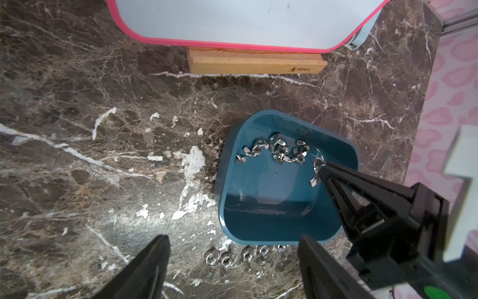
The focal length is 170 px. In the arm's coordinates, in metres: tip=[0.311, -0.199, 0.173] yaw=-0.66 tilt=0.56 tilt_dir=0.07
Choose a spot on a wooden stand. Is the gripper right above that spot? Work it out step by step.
Wooden stand: at (208, 60)
Spot straight below the gripper: (185, 176)
Offset right in the image ≈ 0.015 m
Offset up in the image ≈ 0.127 m
Image right, in the arm's axes = (cos(yaw), sin(yaw)) = (cos(-0.66), sin(-0.66)) = (0.790, -0.613)
Image up, in the arm's axes = (-sin(yaw), cos(yaw)) = (0.613, 0.790)
Move = offset right · image right + offset up · image up = 0.015 · (0.790, -0.613) + 0.127 · (0.613, 0.790) = (0.090, 0.091) m
Goal = tip + move = (0.311, -0.199) + (0.090, 0.091) = (0.401, -0.108) m
Distance to move = √(0.090² + 0.091²) = 0.128 m
Lined up (within 0.02 m)? 0.128 ≥ 0.02, so no
